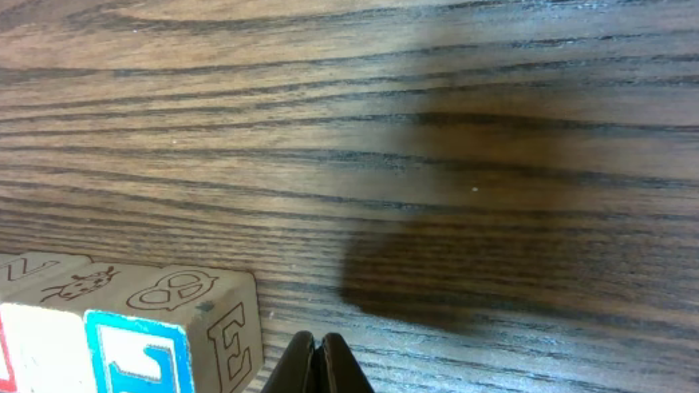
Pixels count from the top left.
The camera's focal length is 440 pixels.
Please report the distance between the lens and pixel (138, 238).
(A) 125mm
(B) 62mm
A
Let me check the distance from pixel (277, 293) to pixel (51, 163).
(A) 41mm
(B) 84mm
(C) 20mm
B
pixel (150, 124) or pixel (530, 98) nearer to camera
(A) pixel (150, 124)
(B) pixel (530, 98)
B
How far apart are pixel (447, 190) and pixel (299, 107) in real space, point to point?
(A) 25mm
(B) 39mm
B
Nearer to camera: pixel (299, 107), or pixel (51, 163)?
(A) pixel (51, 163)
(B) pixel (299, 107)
B
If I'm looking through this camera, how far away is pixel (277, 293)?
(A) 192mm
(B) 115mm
B
